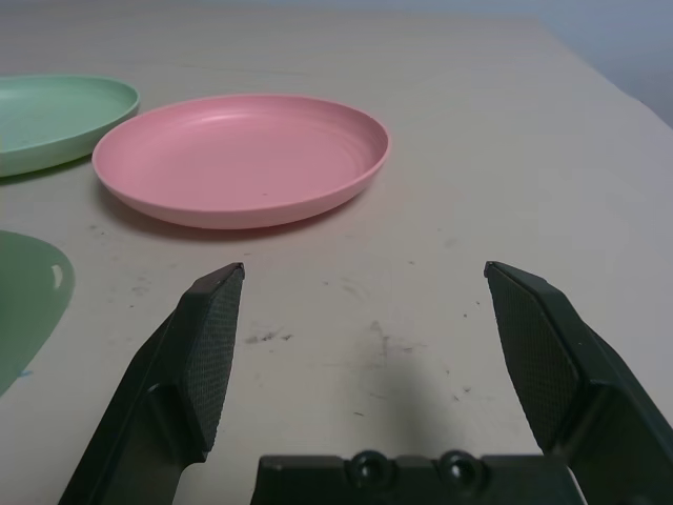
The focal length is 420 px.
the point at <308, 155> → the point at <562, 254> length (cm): 18.0
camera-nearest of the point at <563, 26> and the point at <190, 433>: point at <190, 433>
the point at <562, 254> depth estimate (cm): 23.3
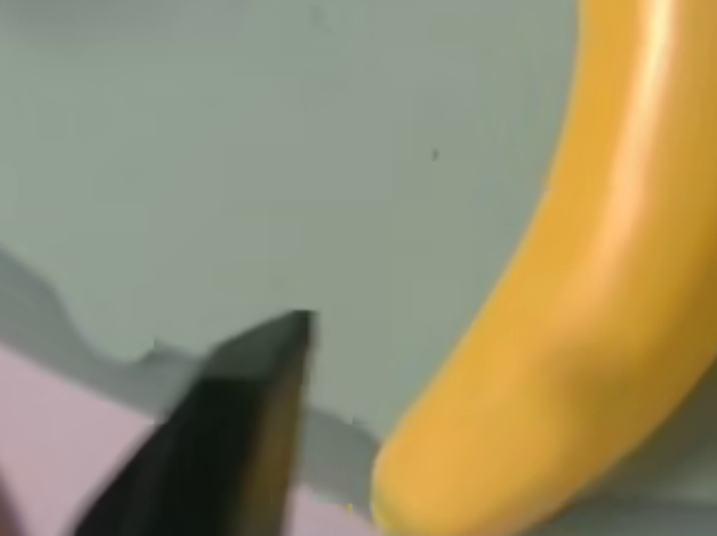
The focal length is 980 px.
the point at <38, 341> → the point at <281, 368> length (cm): 19.7
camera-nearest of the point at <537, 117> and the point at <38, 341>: point at <537, 117>
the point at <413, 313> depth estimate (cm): 20.8
